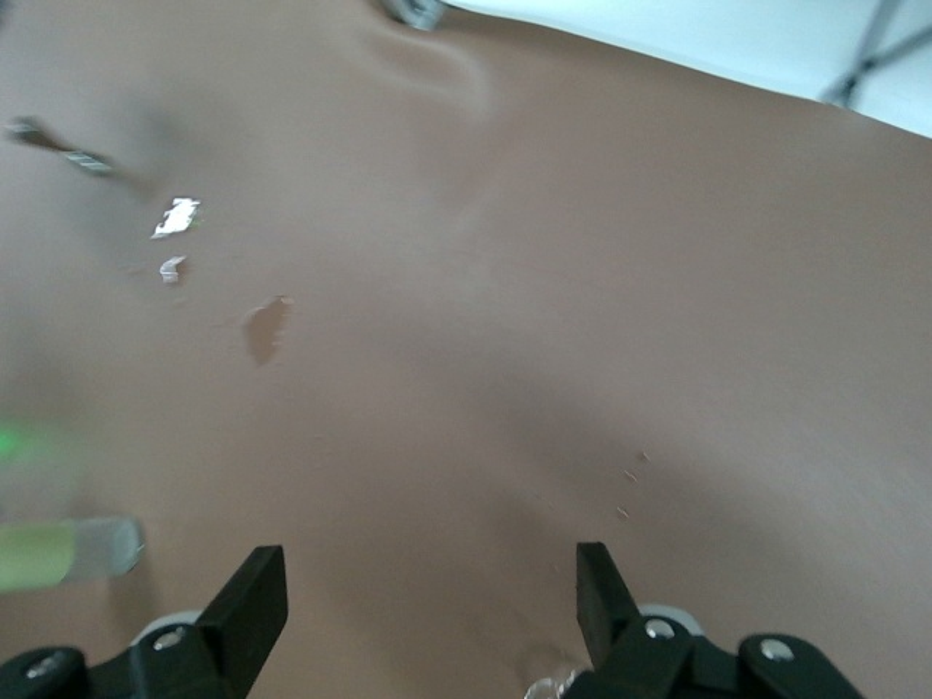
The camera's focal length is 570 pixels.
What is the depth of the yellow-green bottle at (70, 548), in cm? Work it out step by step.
Actual span ~ 7.0 cm
Edge pixels: (68, 521), (73, 582)
Apparent span = sqrt((73 - 68)**2 + (582 - 521)**2) = 61 px
Distance = focal length * actual span / apparent span = 570 * 7.0 / 61 = 65.4 cm
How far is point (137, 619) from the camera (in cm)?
69.1
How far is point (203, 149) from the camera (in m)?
0.825
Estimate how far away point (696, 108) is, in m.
0.500
